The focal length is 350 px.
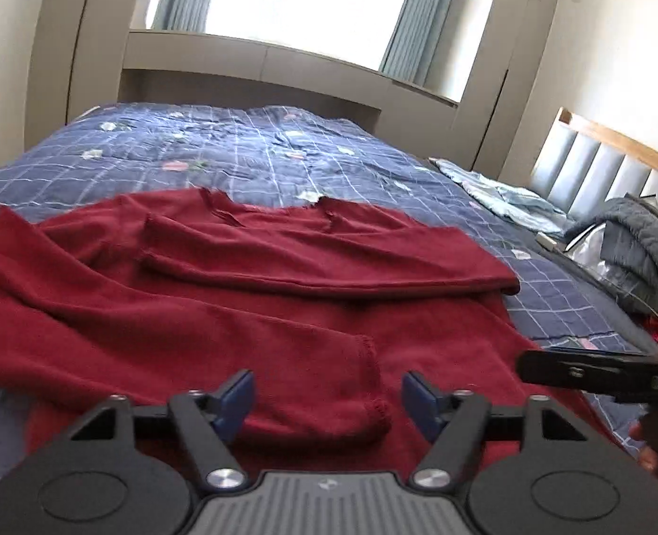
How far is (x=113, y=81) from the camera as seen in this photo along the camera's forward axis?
1289 mm

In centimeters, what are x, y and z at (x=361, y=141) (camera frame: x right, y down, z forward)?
(9.8, -38.7, 102.5)

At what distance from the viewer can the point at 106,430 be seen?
0.249 ft

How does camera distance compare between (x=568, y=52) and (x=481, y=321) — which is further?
(x=568, y=52)

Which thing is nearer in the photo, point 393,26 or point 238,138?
point 238,138

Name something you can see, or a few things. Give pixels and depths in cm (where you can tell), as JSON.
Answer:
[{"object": "crumpled grey garment", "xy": [646, 248]}, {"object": "light blue cloth", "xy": [500, 195]}, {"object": "bed", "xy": [278, 153]}, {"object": "red sweater", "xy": [240, 295], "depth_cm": 25.0}, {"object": "padded headboard", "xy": [609, 172], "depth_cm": 120.5}, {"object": "bright window", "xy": [315, 6]}]

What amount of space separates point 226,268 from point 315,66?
166.3cm

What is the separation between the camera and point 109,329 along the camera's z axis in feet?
0.56

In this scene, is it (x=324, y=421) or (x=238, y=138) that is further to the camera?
(x=238, y=138)

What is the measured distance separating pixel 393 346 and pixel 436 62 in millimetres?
2478

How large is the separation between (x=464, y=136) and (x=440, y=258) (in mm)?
1973

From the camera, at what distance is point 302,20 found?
72.81 inches

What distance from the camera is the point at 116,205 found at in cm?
29.8

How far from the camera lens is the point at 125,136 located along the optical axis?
60.1 centimetres

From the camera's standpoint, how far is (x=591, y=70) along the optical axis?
54.87 inches

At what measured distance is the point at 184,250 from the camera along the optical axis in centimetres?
27.2

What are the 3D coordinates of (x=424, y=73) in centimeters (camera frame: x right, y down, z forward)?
(67.2, -139.0, 215.6)

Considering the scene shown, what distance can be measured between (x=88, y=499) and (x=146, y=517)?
0.044ft
